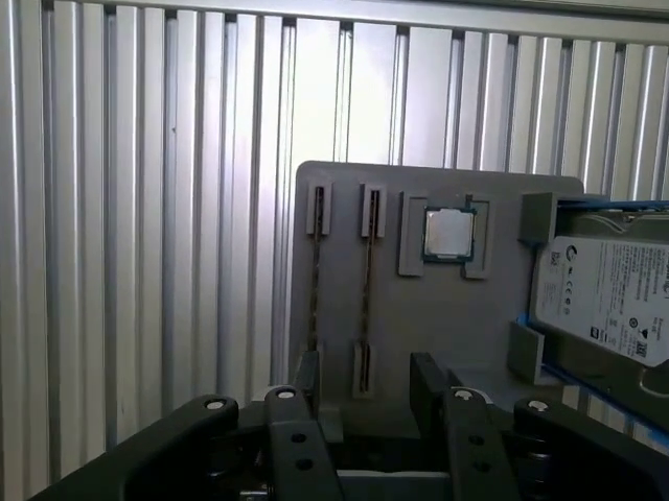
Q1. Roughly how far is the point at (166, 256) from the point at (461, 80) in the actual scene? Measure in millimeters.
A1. I get 241 millimeters.

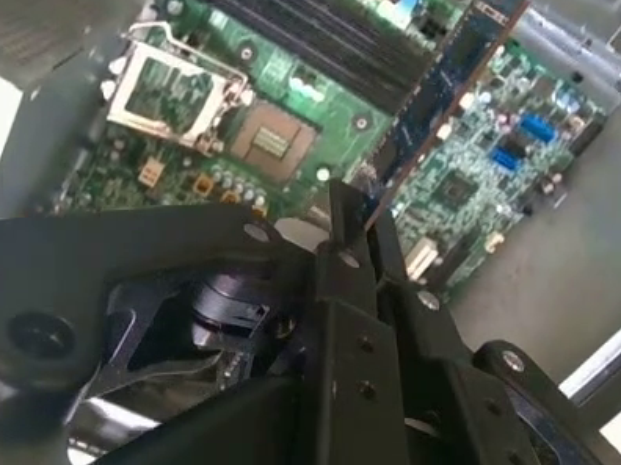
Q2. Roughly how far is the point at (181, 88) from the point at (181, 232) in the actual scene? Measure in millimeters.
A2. I get 263 millimeters.

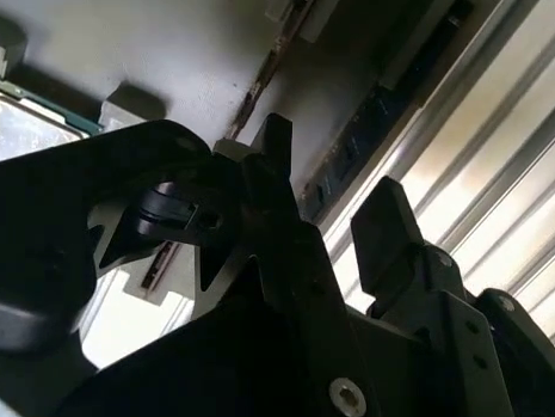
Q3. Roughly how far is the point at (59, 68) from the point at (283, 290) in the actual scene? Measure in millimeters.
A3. I get 116 millimeters.

